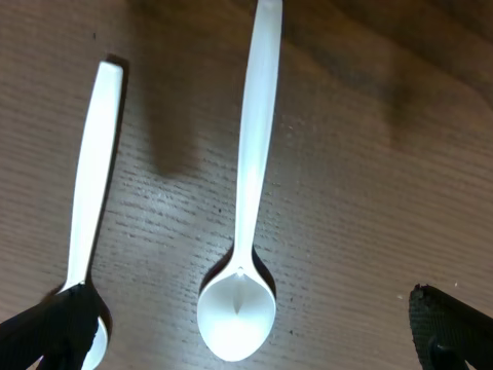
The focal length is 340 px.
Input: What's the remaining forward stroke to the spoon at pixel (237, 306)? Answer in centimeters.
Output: 4.1
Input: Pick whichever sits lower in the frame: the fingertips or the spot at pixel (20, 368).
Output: the spot at pixel (20, 368)
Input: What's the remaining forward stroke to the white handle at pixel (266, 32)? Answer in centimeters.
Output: 5.5
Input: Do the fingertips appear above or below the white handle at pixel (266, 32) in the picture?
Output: below
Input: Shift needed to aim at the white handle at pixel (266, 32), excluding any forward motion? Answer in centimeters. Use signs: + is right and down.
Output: (0.6, -6.9)
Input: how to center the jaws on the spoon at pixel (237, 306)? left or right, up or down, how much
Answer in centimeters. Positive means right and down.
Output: (-0.5, 4.4)
